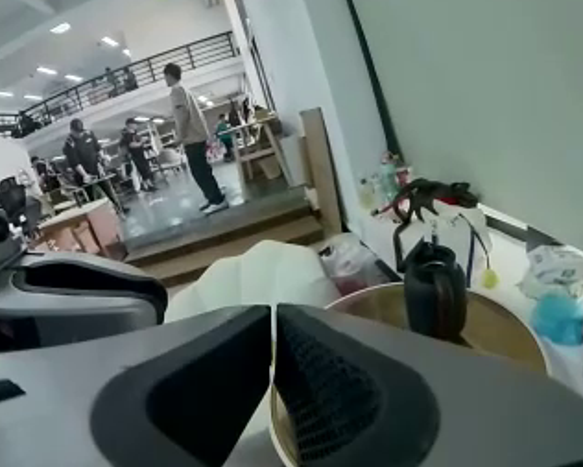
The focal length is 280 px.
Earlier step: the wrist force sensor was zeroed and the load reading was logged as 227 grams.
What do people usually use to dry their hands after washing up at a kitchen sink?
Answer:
A towel
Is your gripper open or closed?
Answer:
Closed
depth from camera for the teapot at [434, 288]
[centimeters] No need to be exact.
Answer:
Approx. 55 cm.
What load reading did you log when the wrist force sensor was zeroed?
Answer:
227 grams
So how much further back is the surface at [240, 244] than the surface at [414, 47], then, in centimeters? No need to be exact.
Answer:
Approx. 144 cm.
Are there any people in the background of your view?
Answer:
Yes, several people are in the background.
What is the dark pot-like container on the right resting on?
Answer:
A round brown table or tray
